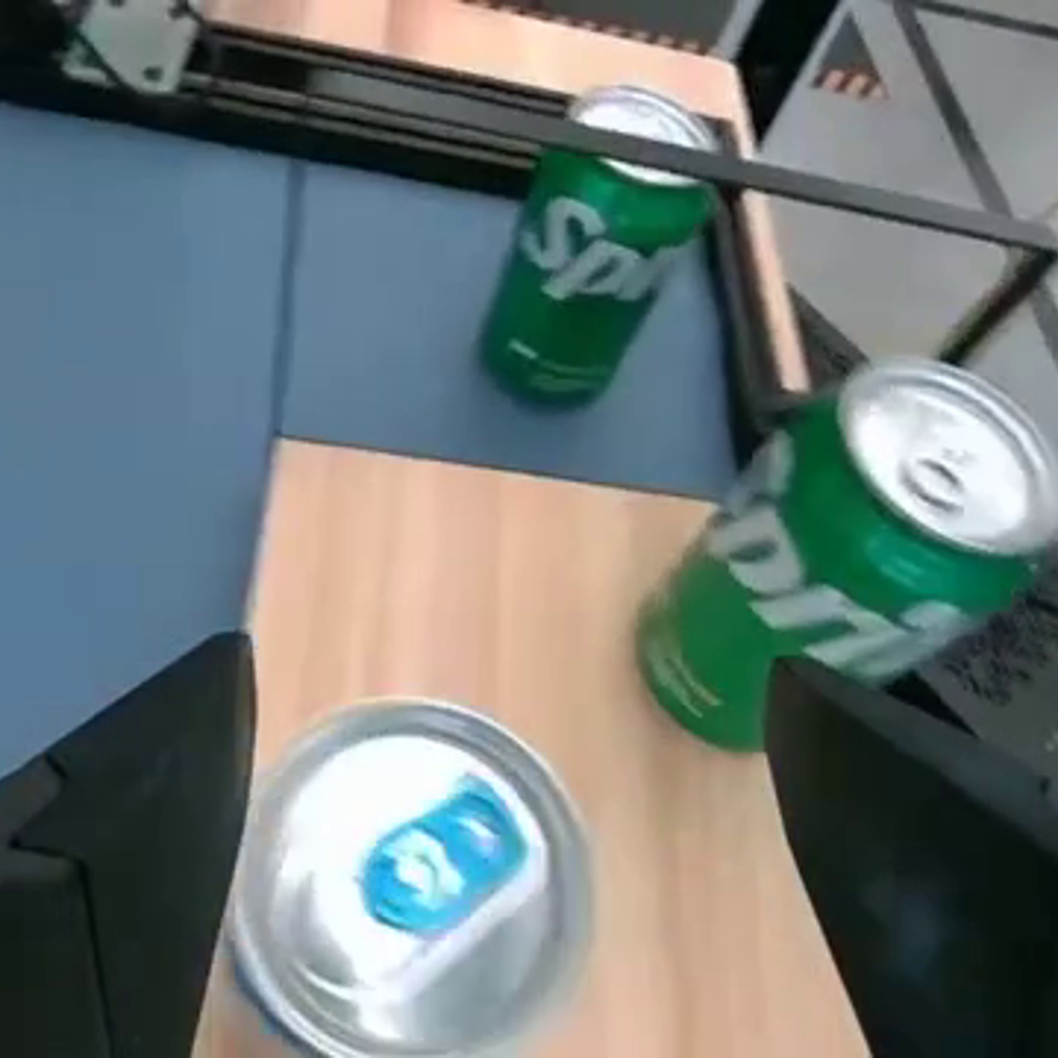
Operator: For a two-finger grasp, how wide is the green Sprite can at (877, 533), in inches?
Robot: 2.5
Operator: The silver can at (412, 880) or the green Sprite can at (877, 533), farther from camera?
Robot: green Sprite can
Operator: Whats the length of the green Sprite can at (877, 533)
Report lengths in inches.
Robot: 4.9
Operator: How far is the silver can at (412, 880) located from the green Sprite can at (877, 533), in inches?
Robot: 5.4
